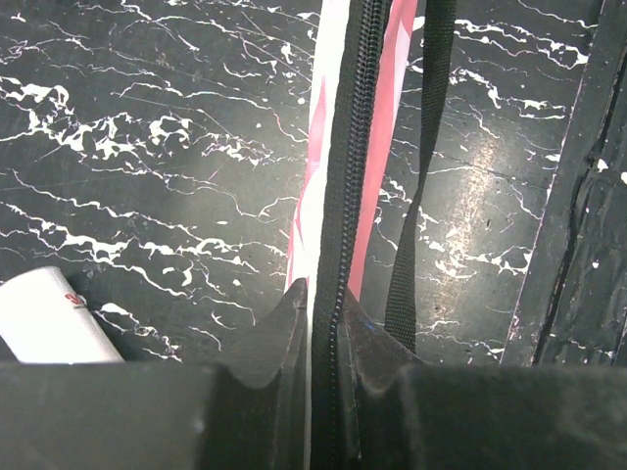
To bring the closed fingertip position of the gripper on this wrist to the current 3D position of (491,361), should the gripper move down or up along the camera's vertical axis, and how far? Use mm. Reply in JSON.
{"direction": "down", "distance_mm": 98}

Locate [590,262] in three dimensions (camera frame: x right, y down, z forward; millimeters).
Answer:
(263, 26, 392)

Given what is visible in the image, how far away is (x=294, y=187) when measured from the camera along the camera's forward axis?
414 millimetres

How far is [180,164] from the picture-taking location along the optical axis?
0.424 meters

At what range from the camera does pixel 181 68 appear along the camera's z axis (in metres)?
0.435

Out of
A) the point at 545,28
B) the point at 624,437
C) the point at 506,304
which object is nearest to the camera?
the point at 624,437

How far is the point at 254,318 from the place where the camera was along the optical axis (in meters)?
0.404

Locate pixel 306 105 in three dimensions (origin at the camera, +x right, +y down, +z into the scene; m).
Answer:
(-0.007, -0.128, 0.421)

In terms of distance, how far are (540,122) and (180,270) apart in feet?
1.238

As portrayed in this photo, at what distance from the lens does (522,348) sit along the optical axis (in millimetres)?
391

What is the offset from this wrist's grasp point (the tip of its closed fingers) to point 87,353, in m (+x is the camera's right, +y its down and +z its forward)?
(-0.188, 0.079, 0.202)

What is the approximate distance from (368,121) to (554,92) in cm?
38.3

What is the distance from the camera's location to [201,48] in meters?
0.436

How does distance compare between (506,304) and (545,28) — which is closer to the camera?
(506,304)

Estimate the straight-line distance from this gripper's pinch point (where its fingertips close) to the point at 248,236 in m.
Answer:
0.272

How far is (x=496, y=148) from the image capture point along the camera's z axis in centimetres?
40.6

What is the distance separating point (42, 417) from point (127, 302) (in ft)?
1.365

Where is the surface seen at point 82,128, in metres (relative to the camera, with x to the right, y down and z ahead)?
(-0.233, -0.107, 0.435)

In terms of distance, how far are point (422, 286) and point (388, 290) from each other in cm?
3.3

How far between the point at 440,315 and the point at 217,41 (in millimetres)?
350

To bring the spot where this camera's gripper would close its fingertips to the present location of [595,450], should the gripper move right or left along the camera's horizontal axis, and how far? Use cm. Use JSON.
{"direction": "right", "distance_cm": 1.7}

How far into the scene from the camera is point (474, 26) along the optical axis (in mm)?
420

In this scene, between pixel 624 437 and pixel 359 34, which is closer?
pixel 624 437

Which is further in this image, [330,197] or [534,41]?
[534,41]

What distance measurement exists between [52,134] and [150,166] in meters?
0.109

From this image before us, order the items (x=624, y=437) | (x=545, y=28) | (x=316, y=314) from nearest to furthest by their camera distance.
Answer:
1. (x=624, y=437)
2. (x=316, y=314)
3. (x=545, y=28)

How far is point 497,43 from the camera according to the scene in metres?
0.417
